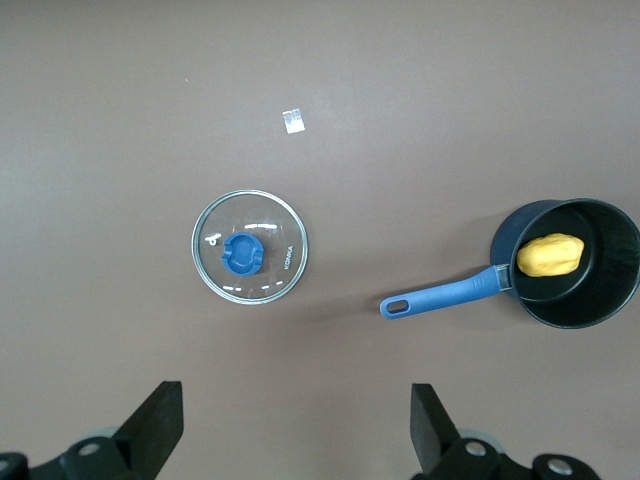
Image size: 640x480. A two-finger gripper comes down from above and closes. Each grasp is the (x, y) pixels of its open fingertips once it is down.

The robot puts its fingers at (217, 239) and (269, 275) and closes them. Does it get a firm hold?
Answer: Yes

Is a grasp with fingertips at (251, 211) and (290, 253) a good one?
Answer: No

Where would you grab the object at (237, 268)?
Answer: [[228, 228], [265, 273]]

